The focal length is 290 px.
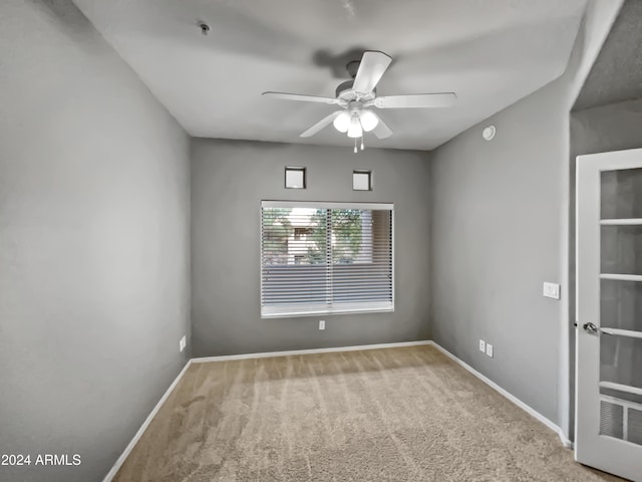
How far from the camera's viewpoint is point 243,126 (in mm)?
3191

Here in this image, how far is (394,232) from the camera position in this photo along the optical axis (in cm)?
406

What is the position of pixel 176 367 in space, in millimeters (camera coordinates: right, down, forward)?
(-1516, 1317, 3053)

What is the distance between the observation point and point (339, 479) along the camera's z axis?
182 cm

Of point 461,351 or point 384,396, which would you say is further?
point 461,351

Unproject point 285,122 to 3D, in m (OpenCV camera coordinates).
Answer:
(-0.38, -1.26, 3.08)

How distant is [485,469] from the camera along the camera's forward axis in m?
1.89

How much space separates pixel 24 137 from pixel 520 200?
334cm

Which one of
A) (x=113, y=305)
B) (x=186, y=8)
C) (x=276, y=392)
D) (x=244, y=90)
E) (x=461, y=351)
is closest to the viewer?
(x=186, y=8)

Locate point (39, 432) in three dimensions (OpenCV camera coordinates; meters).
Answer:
(-1.23, 0.83, 1.27)

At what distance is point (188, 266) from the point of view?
3.46 m

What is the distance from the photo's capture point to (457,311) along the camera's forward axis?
356 centimetres

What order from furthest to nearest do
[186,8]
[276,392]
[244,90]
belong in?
[276,392], [244,90], [186,8]

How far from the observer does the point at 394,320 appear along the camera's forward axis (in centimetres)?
407

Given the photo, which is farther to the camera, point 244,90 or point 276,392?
point 276,392

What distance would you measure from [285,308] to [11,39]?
3267 millimetres

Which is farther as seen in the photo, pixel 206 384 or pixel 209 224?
pixel 209 224

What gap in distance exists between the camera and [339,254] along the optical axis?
395cm

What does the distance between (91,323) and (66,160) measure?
2.94 feet

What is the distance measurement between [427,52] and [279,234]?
2529 millimetres

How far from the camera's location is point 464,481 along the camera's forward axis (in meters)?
1.80

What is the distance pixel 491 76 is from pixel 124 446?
148 inches

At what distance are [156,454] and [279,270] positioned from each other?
7.15 feet
